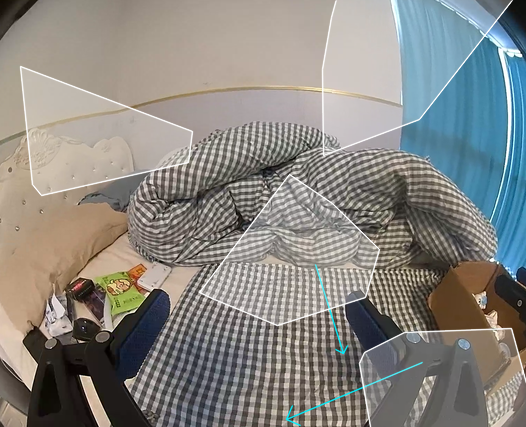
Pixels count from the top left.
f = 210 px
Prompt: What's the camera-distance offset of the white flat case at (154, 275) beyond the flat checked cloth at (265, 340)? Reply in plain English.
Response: The depth of the white flat case at (154, 275) minus the depth of the flat checked cloth at (265, 340) comes out to 154 mm.

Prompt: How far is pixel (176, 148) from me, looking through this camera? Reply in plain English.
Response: Pixel (176, 148) has a depth from the camera of 1405 mm.

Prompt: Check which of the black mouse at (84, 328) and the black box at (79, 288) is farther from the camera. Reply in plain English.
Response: Between the black mouse at (84, 328) and the black box at (79, 288), the more distant from the lens is the black box.

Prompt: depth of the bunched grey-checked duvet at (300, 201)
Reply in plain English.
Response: The camera's distance to the bunched grey-checked duvet at (300, 201) comes out to 575 mm.

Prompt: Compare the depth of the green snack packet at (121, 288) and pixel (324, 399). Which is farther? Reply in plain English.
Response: In this photo, of the green snack packet at (121, 288) and pixel (324, 399), the more distant one is the green snack packet at (121, 288).

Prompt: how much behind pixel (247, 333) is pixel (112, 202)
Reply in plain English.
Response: Relative to the camera, pixel (112, 202) is deeper than pixel (247, 333) by 523 mm.

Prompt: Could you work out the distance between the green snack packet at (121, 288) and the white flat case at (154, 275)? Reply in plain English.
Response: The actual distance between the green snack packet at (121, 288) and the white flat case at (154, 275) is close to 116 mm.

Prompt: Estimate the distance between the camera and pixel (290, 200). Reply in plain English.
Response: The estimated depth of pixel (290, 200) from the camera is 590 mm.

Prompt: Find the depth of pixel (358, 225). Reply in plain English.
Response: Looking through the camera, pixel (358, 225) is about 553 mm away.

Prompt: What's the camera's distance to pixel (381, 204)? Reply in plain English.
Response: In camera coordinates, pixel (381, 204) has a depth of 524 mm.

